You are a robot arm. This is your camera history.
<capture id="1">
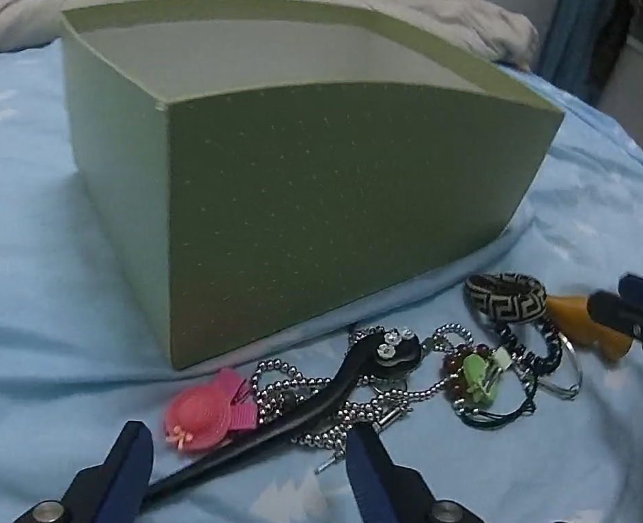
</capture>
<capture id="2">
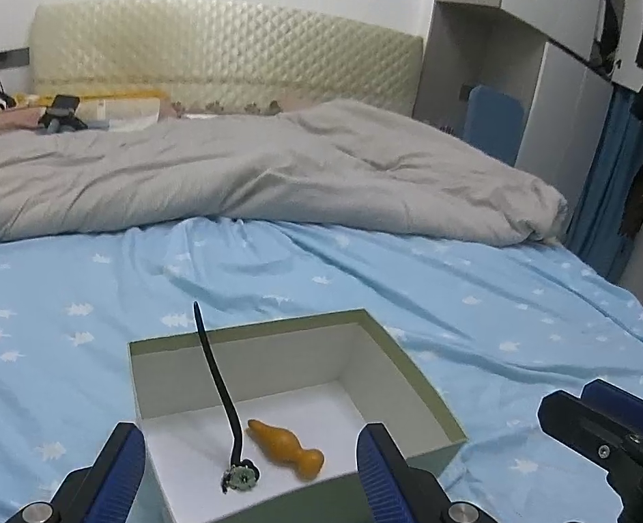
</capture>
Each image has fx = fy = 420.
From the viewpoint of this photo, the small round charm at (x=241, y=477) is 33.8cm away.
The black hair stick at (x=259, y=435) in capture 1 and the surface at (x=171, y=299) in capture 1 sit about 5.7cm from each other.
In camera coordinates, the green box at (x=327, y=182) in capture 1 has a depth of 13.7cm.
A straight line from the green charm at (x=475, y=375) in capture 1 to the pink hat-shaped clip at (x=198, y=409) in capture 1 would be 11.9cm long.
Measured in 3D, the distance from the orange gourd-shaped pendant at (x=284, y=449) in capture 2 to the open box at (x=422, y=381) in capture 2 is 14.5cm.
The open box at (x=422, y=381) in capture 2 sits 36.6cm from the camera.
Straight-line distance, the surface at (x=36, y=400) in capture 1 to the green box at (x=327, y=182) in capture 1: 13.3cm.
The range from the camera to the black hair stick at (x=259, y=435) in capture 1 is 13.6cm.
